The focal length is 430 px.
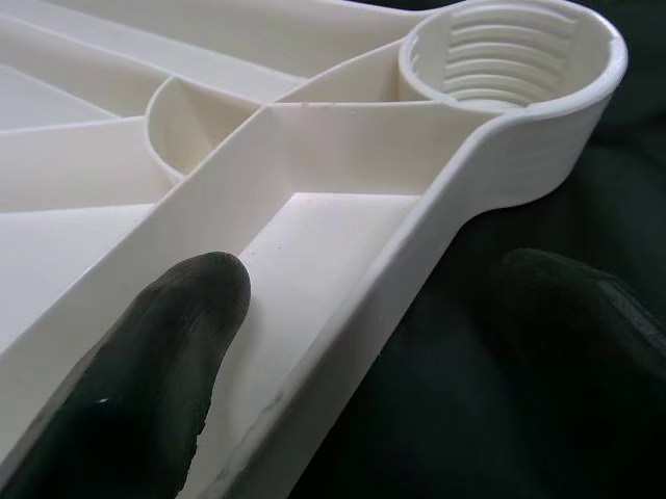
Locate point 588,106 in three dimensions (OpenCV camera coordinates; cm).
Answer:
(5.8, -3.2, 9.6)

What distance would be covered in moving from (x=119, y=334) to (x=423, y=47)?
0.384 ft

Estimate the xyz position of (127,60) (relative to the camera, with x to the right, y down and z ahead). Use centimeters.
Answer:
(-8.3, -7.2, 16.2)

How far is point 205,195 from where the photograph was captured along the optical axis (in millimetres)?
115

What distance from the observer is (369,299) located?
76 mm

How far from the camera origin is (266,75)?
0.178 metres

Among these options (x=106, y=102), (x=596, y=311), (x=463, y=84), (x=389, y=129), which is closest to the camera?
(x=596, y=311)

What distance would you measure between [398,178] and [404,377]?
0.193 ft

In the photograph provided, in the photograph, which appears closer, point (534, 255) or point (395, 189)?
point (534, 255)

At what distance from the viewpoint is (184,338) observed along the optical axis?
69 mm

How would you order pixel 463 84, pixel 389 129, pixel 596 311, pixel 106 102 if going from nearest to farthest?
1. pixel 596 311
2. pixel 389 129
3. pixel 463 84
4. pixel 106 102

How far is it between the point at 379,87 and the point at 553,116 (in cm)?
6.0

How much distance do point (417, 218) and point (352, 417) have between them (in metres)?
0.050

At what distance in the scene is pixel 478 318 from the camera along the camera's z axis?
0.108 meters

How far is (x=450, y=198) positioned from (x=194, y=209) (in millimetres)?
66

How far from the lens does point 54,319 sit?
93 millimetres

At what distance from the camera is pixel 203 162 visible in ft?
0.372

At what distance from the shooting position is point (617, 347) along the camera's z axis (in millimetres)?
65

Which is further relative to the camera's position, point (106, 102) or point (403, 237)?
point (106, 102)

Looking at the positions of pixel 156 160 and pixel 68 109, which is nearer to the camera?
pixel 156 160

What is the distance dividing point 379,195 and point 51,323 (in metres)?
0.094

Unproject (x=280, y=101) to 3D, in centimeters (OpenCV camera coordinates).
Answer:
(-1.8, -4.3, 12.6)

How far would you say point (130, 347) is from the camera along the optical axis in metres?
0.060
